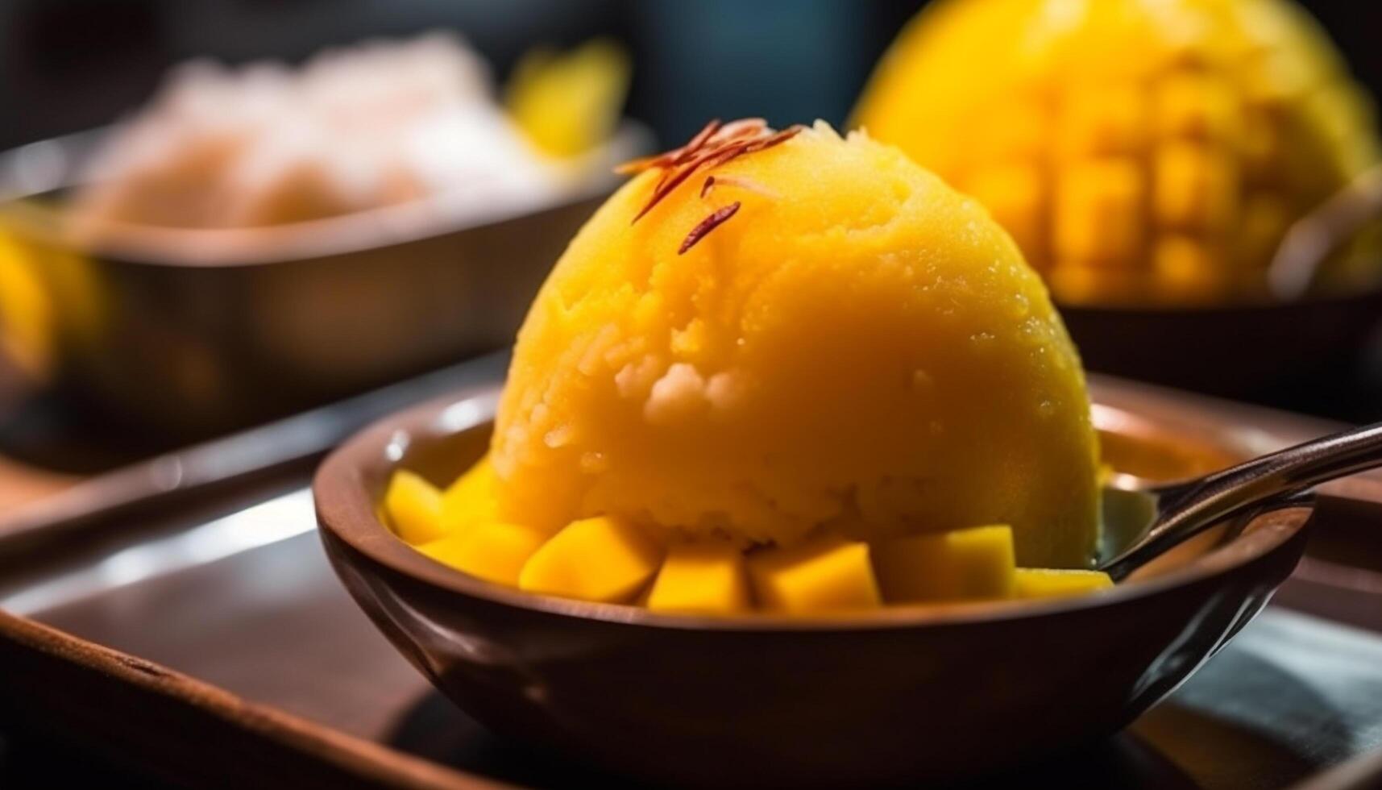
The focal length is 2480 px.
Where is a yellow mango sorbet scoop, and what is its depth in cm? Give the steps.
Pixel: (778, 396)
Opposite edges: (402, 473), (1076, 357)
Size in pixels = √((1076 − 402)² + (473 − 357)²) = 684 px
Actual size ≈ 9.1 cm
Depth = focal length × actual size ÷ size in pixels = 2480 × 9.1 ÷ 684 = 33.0 cm
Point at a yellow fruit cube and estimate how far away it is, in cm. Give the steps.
Pixel: (593, 562)
Opposite edges: (518, 575), (661, 550)
Size in pixels = √((661 − 518)² + (575 − 550)²) = 145 px
Actual size ≈ 1.8 cm
Depth = focal length × actual size ÷ size in pixels = 2480 × 1.8 ÷ 145 = 30.8 cm
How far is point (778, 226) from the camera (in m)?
0.33
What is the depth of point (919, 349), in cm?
32.7
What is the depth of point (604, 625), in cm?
29.1
